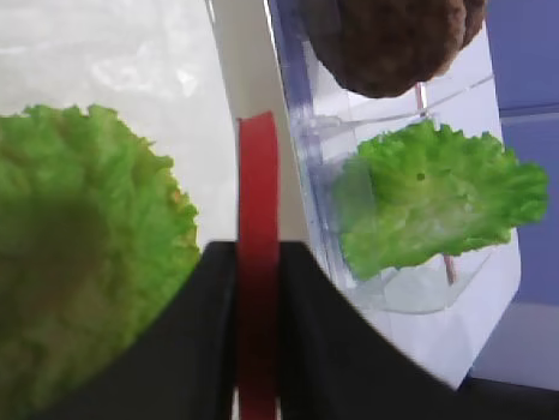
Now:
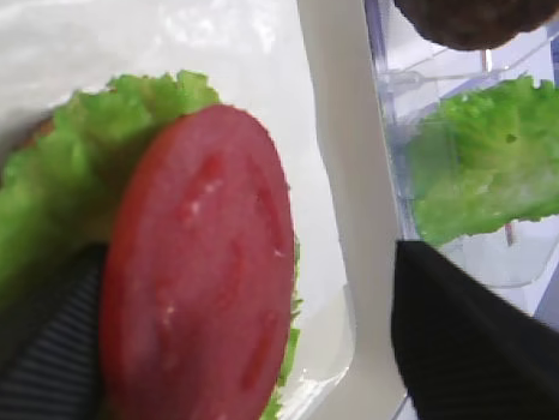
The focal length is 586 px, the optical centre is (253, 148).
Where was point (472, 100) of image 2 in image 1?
[385, 142]
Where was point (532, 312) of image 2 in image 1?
[481, 352]
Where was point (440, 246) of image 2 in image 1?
[369, 277]
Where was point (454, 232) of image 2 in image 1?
[379, 264]
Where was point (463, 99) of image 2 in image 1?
[379, 141]
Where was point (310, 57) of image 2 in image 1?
[231, 101]
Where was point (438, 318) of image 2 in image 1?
on the gripper
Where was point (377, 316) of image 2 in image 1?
hidden
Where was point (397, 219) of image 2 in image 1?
[311, 244]
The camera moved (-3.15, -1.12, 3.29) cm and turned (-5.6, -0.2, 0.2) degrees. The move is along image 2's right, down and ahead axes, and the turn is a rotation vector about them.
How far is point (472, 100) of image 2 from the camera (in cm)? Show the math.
In image 1: (385, 142)
Lens distortion: small
Corrected for the turn = (385, 142) rotated by (5.6, 0.2, -0.2) degrees = (388, 84)
Shift in x = 388 − 472 = -84 px
Pixels from centre = 388 − 253 = 135 px
Depth = (focal length × move right − pixels from centre × move ahead) ÷ shift = (586 × (-3.15) − 135 × 3.29) ÷ (-84) = (-1845.9 − 444.15) ÷ (-84) = -2290.05 ÷ (-84) = 27.3 cm
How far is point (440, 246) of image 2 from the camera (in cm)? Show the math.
In image 1: (369, 277)
Lens distortion: small
Corrected for the turn = (369, 277) rotated by (5.6, 0.2, -0.2) degrees = (370, 218)
Shift in x = 370 − 440 = -70 px
Pixels from centre = 370 − 253 = 117 px
Depth = (focal length × move right − pixels from centre × move ahead) ÷ shift = (586 × (-3.15) − 117 × 3.29) ÷ (-70) = (-1845.9 − 384.93) ÷ (-70) = -2230.83 ÷ (-70) = 31.9 cm
